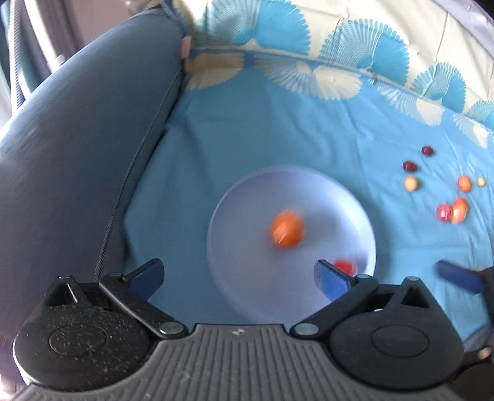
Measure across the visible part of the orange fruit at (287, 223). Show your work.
True size ≈ 4.3 cm
Endpoints: (287, 210), (287, 248)
Size in pixels = 248 - 210 = 38 px
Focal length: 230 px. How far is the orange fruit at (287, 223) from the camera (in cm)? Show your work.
Distance from the camera = focal length × true size / size in pixels = 230 × 4.3 / 38 = 26.0 cm
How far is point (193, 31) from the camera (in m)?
0.407
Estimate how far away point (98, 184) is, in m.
0.211
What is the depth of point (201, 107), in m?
0.394
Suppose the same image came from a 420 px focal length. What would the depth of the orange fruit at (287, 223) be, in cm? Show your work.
Distance from the camera = focal length × true size / size in pixels = 420 × 4.3 / 38 = 47.5 cm
